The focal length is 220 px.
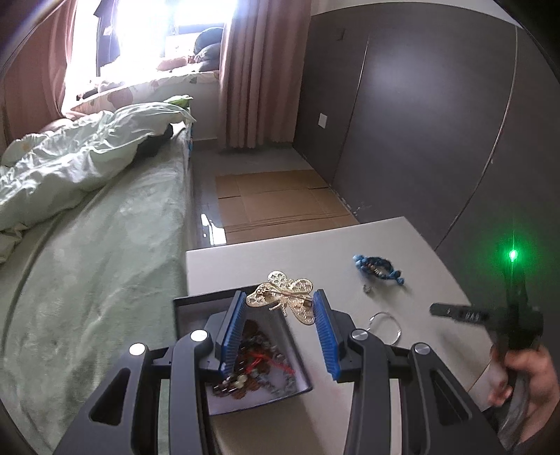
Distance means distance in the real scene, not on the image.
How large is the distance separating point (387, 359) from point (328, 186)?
1.364 m

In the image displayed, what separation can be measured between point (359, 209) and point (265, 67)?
112.3cm

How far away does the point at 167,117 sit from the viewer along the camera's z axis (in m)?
0.540

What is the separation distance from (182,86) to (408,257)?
1635 millimetres

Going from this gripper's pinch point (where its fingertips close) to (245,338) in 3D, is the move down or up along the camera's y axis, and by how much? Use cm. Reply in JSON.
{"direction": "down", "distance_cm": 6.8}

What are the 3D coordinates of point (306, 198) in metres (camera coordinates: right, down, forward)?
(0.154, -0.231, 1.210)

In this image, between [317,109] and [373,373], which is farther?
[317,109]

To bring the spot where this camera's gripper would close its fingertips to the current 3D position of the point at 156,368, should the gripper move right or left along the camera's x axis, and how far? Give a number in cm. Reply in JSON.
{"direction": "left", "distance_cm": 4.5}

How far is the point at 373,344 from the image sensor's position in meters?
0.067

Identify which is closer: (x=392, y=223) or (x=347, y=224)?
(x=392, y=223)

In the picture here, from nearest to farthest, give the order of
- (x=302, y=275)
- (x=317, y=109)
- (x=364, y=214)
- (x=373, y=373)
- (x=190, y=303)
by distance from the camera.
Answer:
(x=373, y=373) → (x=190, y=303) → (x=302, y=275) → (x=364, y=214) → (x=317, y=109)

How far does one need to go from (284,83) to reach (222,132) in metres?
0.578

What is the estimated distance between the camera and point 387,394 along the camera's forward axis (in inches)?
1.70

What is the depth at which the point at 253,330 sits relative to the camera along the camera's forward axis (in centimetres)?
21.6

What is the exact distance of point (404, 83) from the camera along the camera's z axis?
0.591m

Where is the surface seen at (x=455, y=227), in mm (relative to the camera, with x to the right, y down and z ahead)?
(611, -41, 566)

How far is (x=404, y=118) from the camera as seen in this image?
665 millimetres

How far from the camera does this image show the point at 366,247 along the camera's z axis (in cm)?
35.2

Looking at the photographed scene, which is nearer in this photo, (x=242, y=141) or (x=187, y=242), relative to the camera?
(x=187, y=242)

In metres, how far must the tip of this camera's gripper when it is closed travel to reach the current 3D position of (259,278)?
0.161

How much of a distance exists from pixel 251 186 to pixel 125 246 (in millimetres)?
1006

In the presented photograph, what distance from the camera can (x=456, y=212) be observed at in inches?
21.64

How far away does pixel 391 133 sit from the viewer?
29.68 inches

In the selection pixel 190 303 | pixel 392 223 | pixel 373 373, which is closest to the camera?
pixel 373 373

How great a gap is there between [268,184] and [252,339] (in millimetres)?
1156

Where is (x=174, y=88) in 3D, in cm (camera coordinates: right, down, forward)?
(-73.8, -106.4, 110.0)

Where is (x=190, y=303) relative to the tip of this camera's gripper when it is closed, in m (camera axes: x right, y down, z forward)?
(-0.089, 0.029, 0.065)
